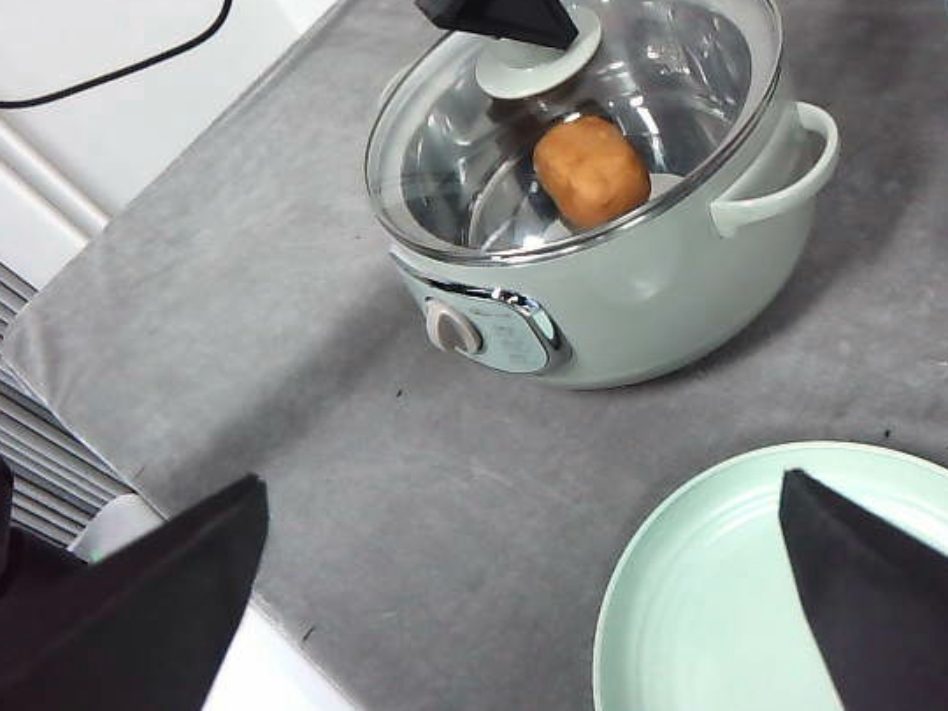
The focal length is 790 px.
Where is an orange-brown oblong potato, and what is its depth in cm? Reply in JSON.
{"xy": [588, 169], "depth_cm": 45.2}
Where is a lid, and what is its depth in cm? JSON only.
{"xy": [682, 69], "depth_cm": 49.3}
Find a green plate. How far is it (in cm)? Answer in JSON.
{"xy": [706, 648], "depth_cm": 36.1}
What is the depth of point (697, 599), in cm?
37.4
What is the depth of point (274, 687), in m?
0.44
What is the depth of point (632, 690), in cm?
35.7
